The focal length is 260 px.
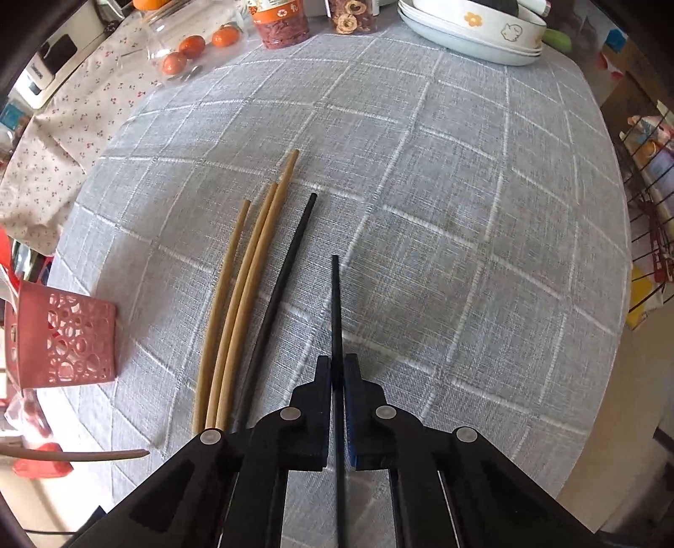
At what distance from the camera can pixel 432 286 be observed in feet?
0.426

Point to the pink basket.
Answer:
[71,337]

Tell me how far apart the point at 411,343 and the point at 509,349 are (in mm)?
58

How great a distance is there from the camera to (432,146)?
141 mm

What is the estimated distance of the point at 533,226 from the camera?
0.413 ft

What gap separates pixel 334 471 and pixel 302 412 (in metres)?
0.073

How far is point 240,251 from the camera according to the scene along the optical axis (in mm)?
144

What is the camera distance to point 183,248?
15.2cm

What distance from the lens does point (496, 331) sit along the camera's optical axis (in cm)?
12.2

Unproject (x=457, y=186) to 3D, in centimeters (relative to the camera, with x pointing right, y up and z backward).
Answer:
(7.2, 6.7, -13.6)

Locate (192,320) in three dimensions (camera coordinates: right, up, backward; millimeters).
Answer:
(-91, -15, -144)

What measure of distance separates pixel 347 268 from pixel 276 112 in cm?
14.2

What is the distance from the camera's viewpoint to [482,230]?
130mm

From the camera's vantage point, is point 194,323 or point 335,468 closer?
point 335,468

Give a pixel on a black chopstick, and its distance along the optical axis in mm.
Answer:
(335, 304), 129 mm

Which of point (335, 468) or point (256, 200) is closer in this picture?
point (335, 468)

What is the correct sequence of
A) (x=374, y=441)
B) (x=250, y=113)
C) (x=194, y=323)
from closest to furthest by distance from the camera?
1. (x=374, y=441)
2. (x=194, y=323)
3. (x=250, y=113)

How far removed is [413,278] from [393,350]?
3.9 centimetres

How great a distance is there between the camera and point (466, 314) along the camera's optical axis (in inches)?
4.93
